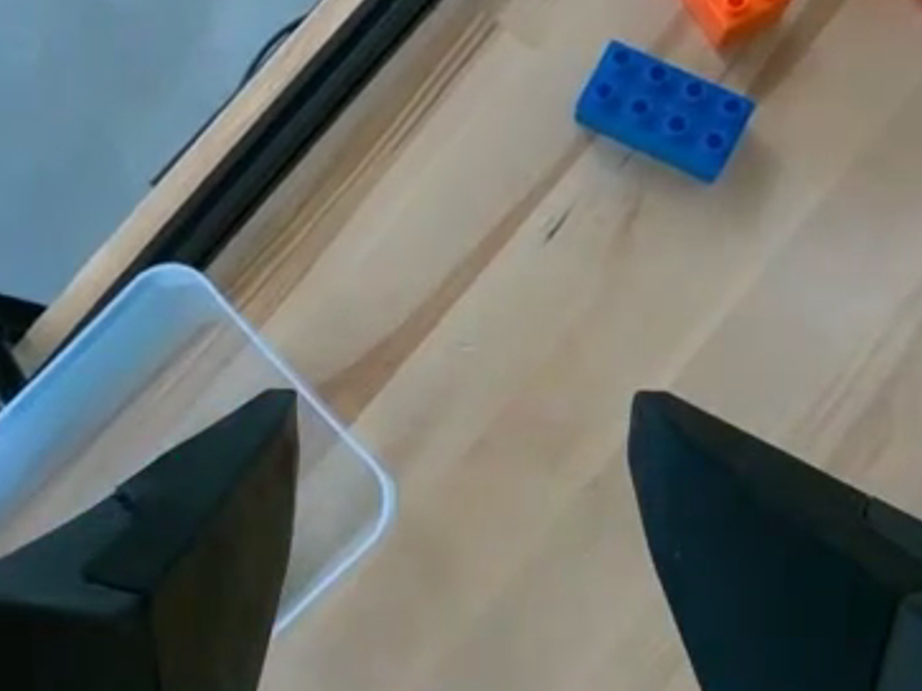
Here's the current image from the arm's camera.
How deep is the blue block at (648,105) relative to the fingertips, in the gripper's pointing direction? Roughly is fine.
The blue block at (648,105): 0.24m.
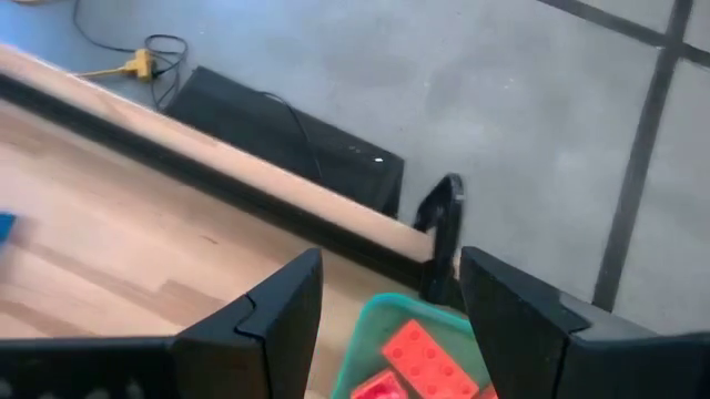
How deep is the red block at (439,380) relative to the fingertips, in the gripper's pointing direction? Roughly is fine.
The red block at (439,380): 0.09m.
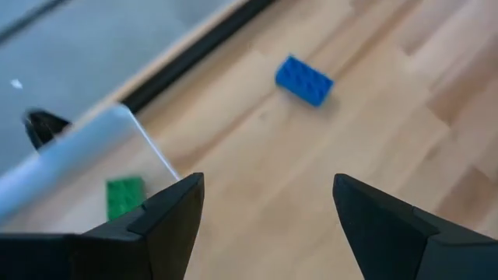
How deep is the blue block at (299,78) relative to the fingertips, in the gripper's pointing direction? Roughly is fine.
The blue block at (299,78): 0.21m.
